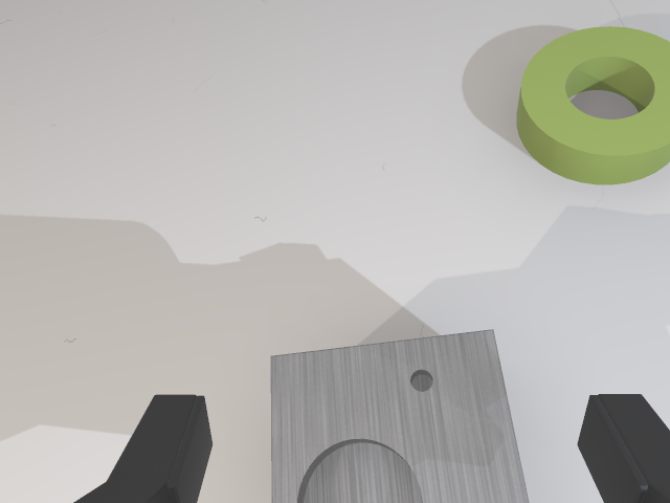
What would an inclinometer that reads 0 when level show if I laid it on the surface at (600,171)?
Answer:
90°
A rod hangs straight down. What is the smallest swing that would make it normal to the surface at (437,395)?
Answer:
0°
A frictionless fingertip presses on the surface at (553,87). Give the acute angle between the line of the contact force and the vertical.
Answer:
0°
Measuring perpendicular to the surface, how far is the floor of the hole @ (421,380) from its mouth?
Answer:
5 millimetres
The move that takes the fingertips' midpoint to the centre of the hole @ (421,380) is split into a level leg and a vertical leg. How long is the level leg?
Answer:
17 millimetres
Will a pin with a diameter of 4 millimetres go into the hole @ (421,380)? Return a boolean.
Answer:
true
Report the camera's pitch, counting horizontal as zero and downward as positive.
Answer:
61°
